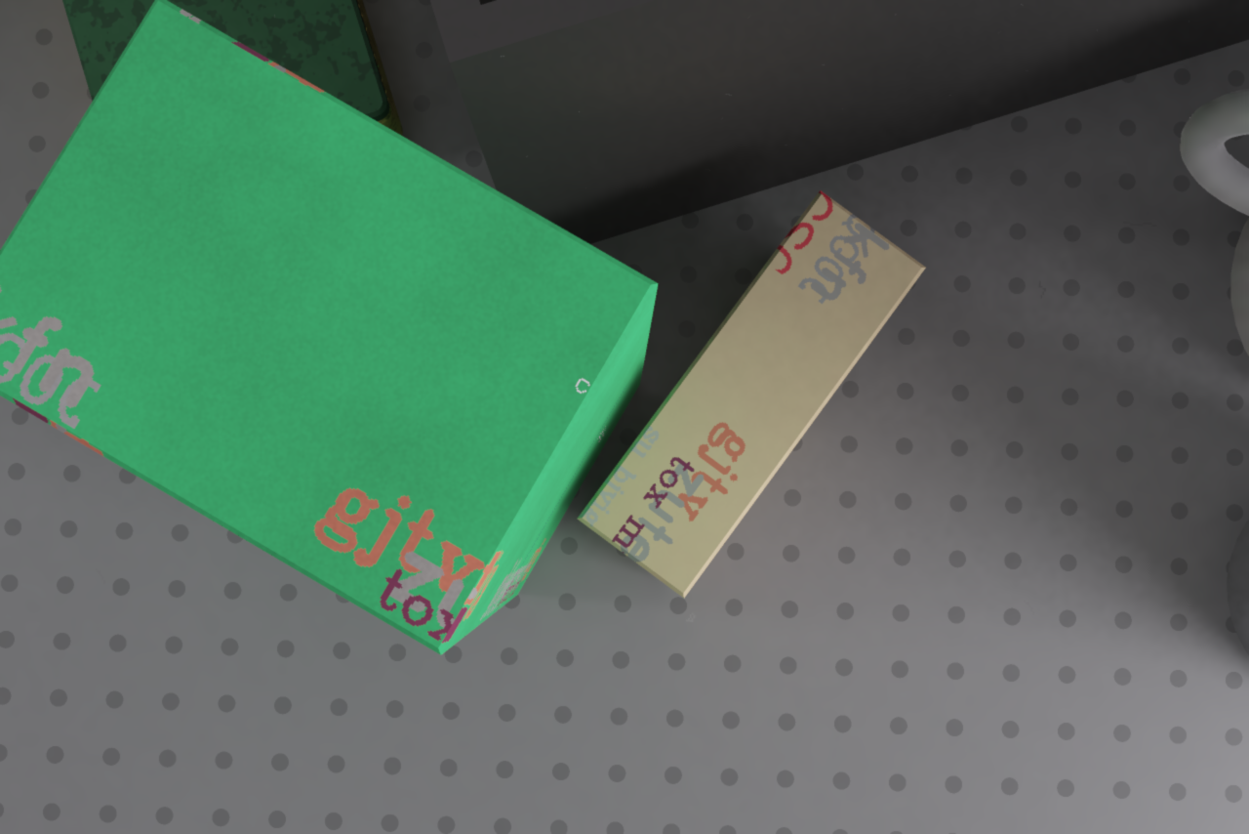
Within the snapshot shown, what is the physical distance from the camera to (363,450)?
8.35 inches

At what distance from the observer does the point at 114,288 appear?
214 millimetres

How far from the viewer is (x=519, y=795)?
37.2 centimetres

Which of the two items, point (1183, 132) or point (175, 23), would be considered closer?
point (175, 23)

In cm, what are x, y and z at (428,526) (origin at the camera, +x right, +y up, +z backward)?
(-2.9, -1.6, -21.1)

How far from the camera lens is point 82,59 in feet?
1.165

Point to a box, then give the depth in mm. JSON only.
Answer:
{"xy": [316, 330], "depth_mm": 213}

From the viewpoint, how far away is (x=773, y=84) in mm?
280

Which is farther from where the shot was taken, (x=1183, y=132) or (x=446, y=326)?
(x=1183, y=132)

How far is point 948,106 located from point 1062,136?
0.051m

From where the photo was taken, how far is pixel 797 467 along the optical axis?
14.90 inches

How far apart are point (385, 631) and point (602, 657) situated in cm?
5.7

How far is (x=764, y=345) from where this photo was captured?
31.0 cm

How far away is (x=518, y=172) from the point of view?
0.937ft

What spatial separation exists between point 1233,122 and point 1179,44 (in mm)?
53

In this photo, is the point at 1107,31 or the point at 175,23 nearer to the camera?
the point at 175,23

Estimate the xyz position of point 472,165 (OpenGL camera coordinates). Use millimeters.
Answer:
(-41, 67, -384)

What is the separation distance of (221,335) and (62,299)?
0.024 meters
